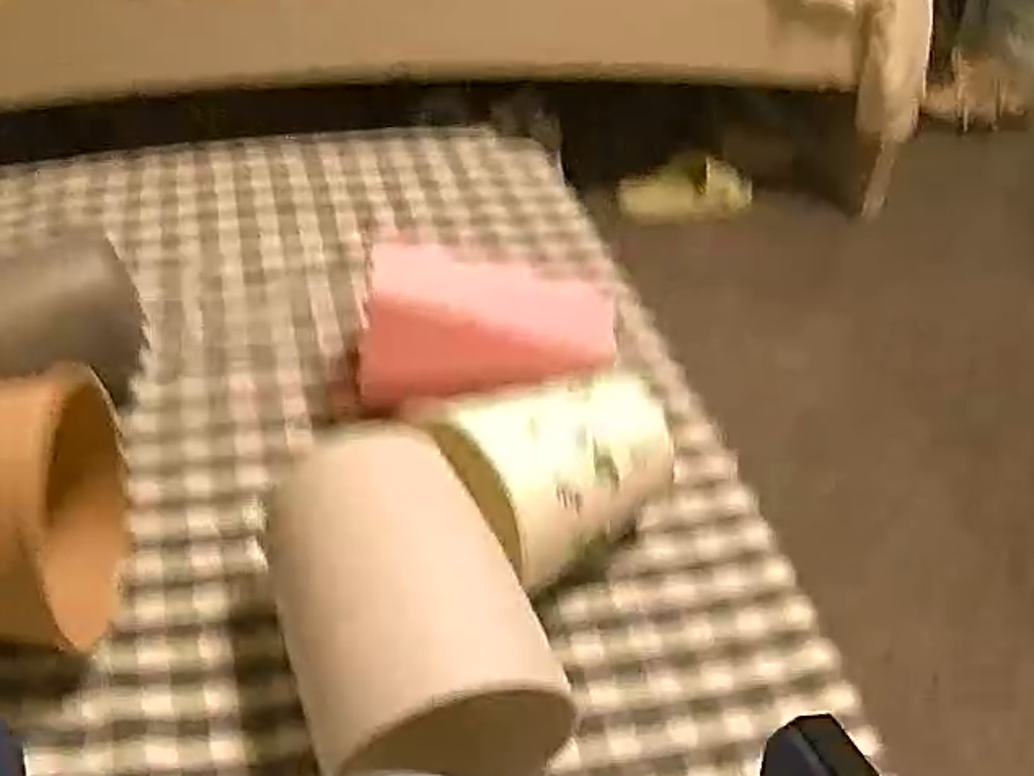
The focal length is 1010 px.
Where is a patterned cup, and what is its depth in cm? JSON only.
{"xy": [568, 457], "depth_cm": 30.7}
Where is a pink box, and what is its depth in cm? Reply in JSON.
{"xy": [485, 328], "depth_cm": 36.5}
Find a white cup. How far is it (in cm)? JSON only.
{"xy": [410, 620], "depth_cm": 25.0}
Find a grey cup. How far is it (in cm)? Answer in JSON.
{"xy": [4, 328], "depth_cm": 34.6}
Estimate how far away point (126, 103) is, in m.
1.46
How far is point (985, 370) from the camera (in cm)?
126.9
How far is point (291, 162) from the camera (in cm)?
54.8
